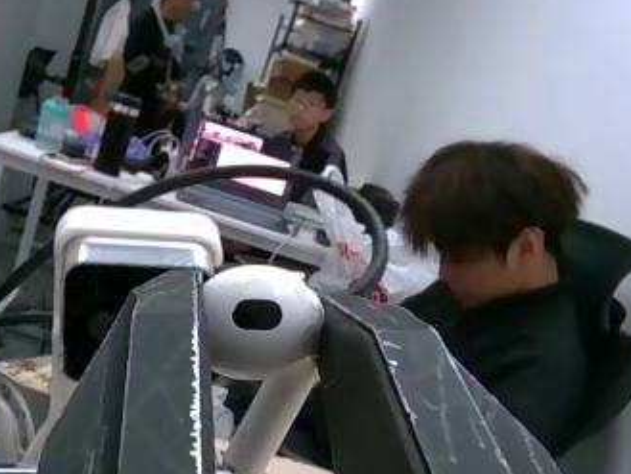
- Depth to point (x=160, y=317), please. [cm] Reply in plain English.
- From the viewpoint of this photo, point (x=160, y=317) is 8.0 centimeters away.
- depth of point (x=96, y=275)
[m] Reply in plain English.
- The distance between the lens and point (x=96, y=275) is 0.185 meters.
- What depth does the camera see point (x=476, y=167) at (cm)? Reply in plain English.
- Relative to the camera, point (x=476, y=167) sits at a depth of 107.2 centimeters.
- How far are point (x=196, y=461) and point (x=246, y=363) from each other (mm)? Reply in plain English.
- Taking depth into account, point (x=196, y=461) and point (x=246, y=363) are 41 millimeters apart.
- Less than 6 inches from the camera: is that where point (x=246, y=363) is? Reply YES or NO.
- YES
